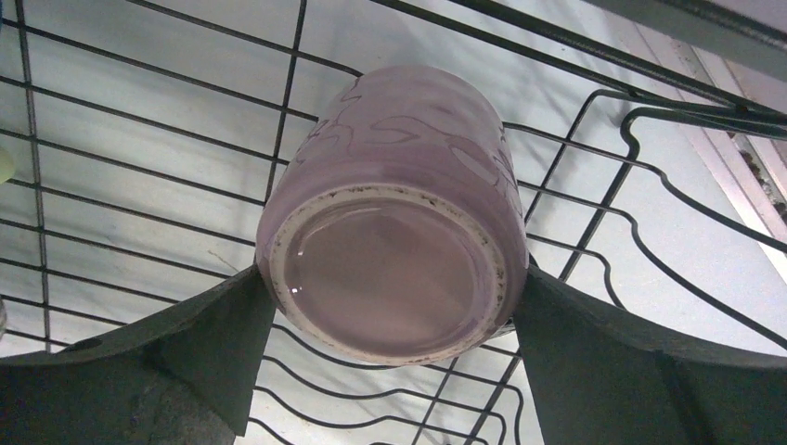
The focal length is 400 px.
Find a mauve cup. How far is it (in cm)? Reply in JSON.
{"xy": [392, 254], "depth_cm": 11.1}
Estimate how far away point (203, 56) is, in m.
0.189
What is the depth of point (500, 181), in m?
0.115
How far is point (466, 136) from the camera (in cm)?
12.0
